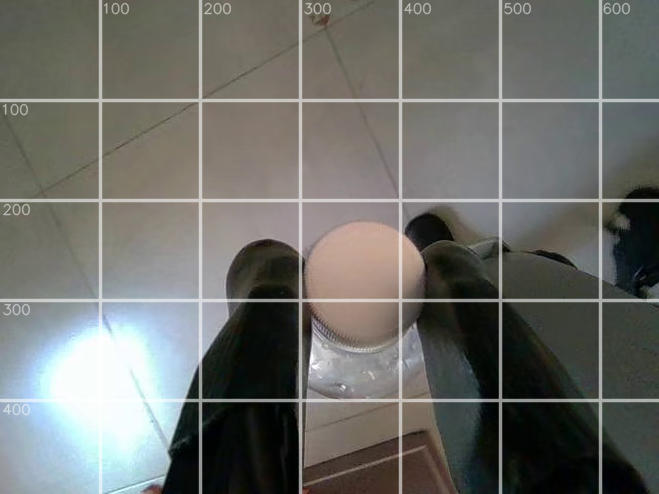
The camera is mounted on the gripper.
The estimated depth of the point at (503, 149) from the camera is 59 centimetres.
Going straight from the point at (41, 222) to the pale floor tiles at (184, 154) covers 32 centimetres.
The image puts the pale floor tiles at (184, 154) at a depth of 67 centimetres.
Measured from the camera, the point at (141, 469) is 79 centimetres away.
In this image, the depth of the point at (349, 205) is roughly 63 centimetres.
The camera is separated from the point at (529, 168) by 58 centimetres.
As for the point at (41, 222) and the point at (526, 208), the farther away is the point at (41, 222).
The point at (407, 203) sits 62 centimetres from the camera.
